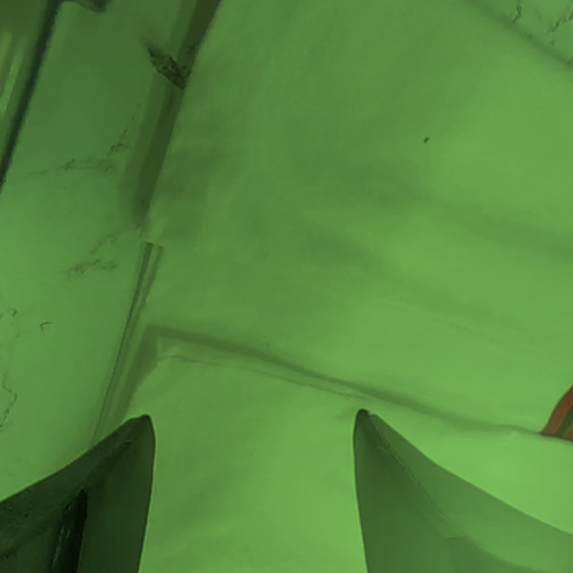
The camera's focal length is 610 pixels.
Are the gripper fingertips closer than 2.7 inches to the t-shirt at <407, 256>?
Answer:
No
